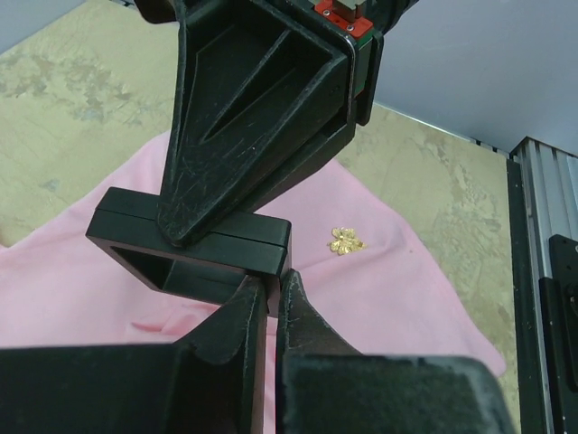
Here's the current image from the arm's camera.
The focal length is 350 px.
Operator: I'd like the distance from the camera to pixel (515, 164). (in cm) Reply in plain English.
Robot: Judging by eye, pixel (515, 164) is 55.2 centimeters from the camera.
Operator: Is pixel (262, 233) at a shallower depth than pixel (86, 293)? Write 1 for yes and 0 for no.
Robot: 1
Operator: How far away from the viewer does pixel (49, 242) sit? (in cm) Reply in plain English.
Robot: The range from the camera to pixel (49, 242) is 32.0 centimeters.
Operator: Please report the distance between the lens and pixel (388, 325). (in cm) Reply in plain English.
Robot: The camera sees pixel (388, 325) at a depth of 35.3 centimeters.
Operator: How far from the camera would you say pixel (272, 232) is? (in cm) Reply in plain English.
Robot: In this image, the depth of pixel (272, 232) is roughly 12.1 centimeters.
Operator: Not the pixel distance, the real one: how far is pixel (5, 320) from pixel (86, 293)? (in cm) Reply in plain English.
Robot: The Euclidean distance from pixel (5, 320) to pixel (86, 293) measures 5.9 centimeters.
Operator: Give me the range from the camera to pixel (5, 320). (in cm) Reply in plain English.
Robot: Judging by eye, pixel (5, 320) is 28.4 centimeters from the camera.
